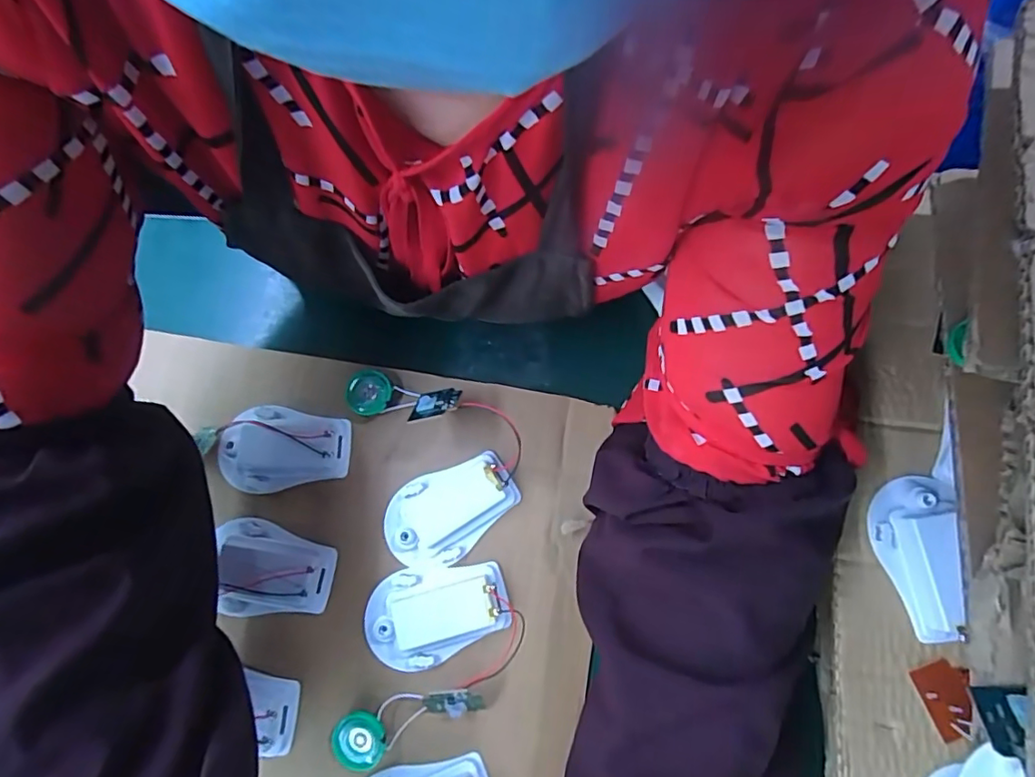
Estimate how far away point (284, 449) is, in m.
0.321
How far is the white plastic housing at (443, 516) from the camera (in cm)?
32.0
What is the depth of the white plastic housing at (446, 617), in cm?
30.4
